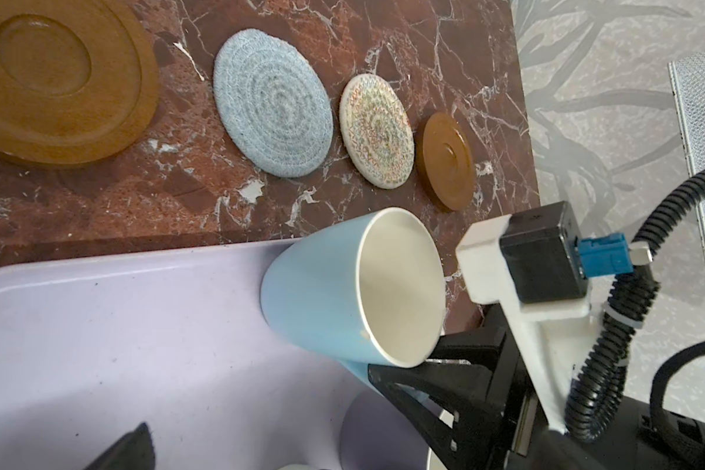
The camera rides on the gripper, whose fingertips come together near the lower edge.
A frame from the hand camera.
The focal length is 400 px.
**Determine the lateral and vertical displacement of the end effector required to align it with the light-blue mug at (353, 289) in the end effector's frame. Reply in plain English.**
In gripper coordinates, pointing the fingers straight at the light-blue mug at (353, 289) calls for a shift of 0.8 centimetres to the right and 2.9 centimetres down.

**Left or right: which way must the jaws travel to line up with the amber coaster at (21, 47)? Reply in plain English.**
To line up with the amber coaster at (21, 47), the gripper must shift left.

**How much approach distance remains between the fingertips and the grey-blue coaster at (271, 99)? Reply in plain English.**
The gripper's remaining advance to be level with the grey-blue coaster at (271, 99) is 25.2 centimetres.

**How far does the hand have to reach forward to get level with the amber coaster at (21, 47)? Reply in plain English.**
Projected onto the approach axis, the distance from the fingertips to the amber coaster at (21, 47) comes to 15.6 centimetres.

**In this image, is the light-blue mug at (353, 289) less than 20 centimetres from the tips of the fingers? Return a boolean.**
true

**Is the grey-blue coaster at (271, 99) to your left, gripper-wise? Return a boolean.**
true

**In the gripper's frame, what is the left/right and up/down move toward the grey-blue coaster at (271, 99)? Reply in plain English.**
To line the gripper up with the grey-blue coaster at (271, 99) in its own frame, it should move 5.0 centimetres to the left and 3.5 centimetres up.

